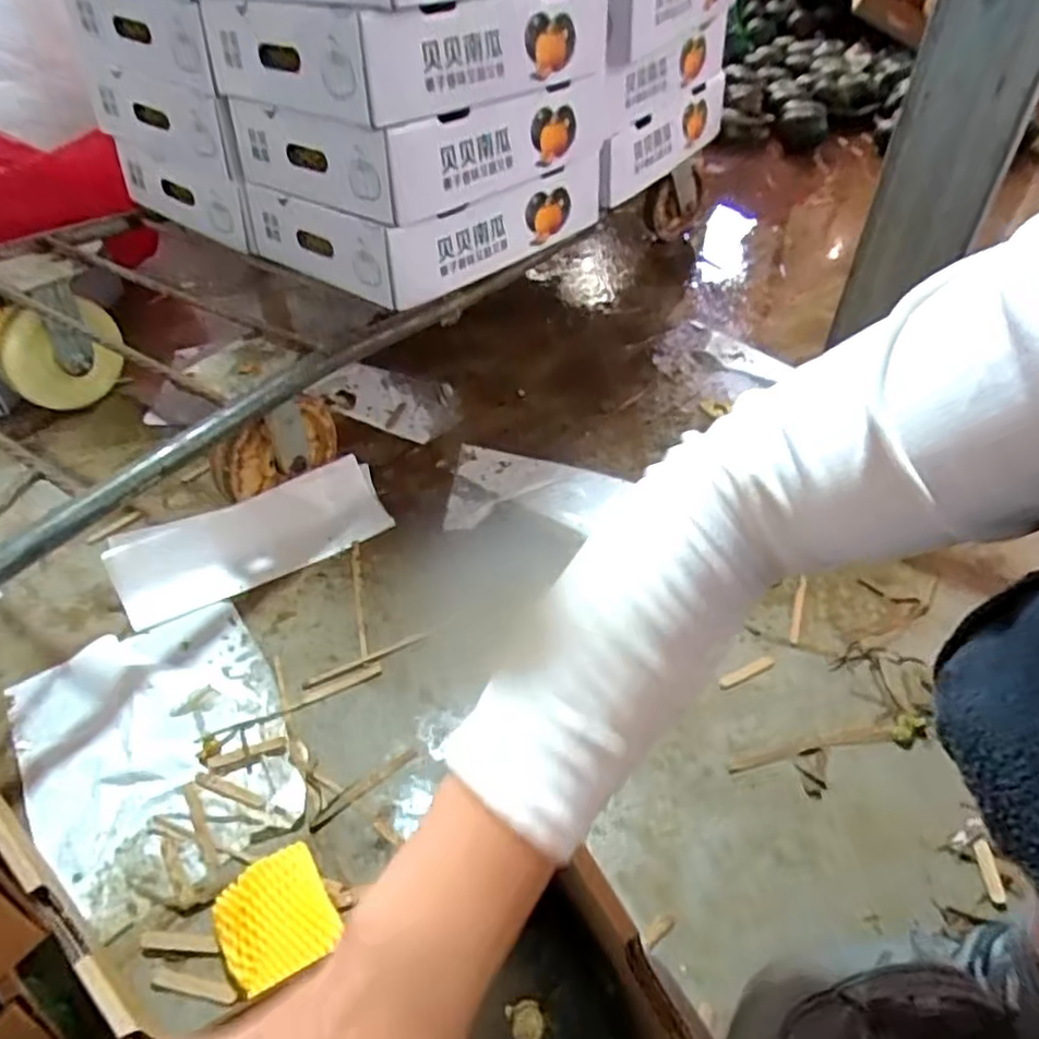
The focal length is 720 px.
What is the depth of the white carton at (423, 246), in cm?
87.9
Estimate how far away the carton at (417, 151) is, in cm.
82.7
